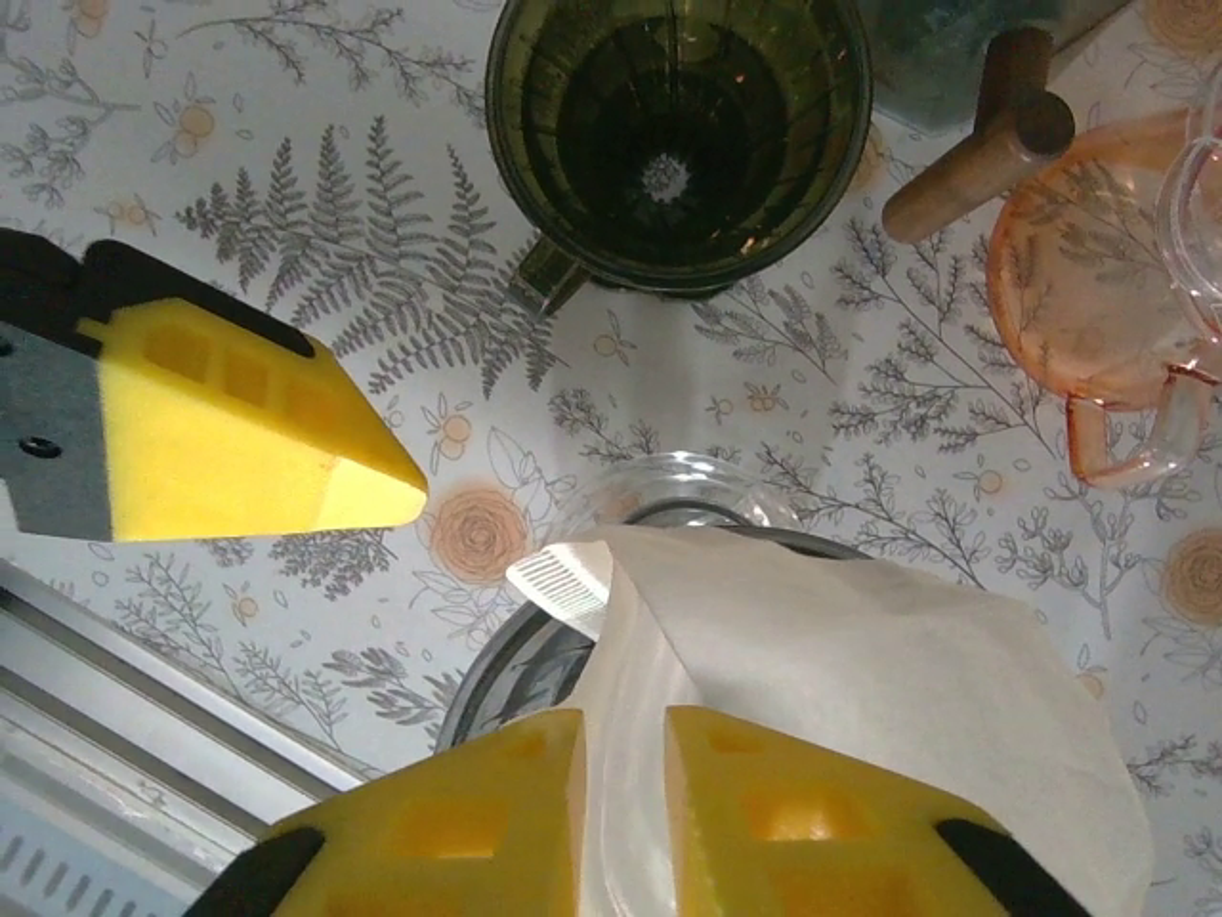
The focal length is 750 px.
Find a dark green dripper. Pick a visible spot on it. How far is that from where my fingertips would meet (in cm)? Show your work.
Where the fingertips would meet: pixel (626, 742), depth ≈ 9.3 cm
Dark green dripper: pixel (669, 134), depth ≈ 27.6 cm
Ahead = object depth - fingertip depth = 27.6 - 9.3 = 18.3 cm
Right of the fingertips ≈ 1.8 cm
Down from the fingertips ≈ -15.5 cm
Distance = sqrt(ahead^2 + right^2 + down^2) = sqrt(18.3^2 + 1.8^2 + (-15.5)^2) = 24.0 cm
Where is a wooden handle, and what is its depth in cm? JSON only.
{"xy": [974, 144], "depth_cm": 20.7}
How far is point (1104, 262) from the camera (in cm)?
28.3
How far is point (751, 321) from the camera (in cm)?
28.8
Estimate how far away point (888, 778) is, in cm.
7.1
